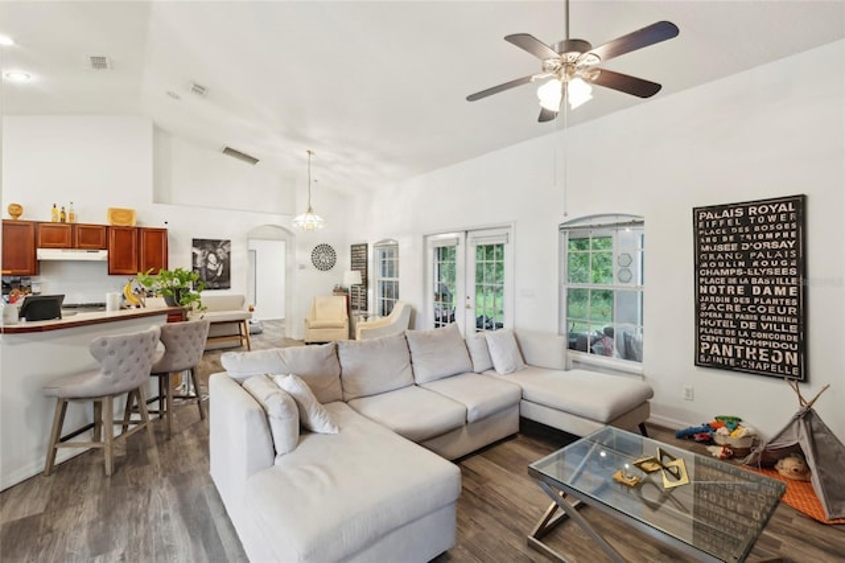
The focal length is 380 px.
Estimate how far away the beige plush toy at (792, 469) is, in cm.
258.6
